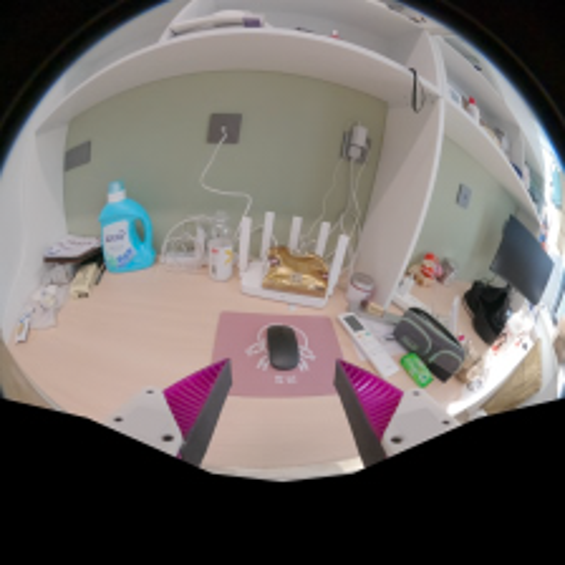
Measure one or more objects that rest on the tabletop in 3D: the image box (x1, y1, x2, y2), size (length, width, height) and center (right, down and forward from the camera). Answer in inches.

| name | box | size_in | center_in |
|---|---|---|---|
| white remote control | [338, 313, 401, 378] | [7.4, 2.0, 0.9] | [7.4, 5.5, 17.8] |

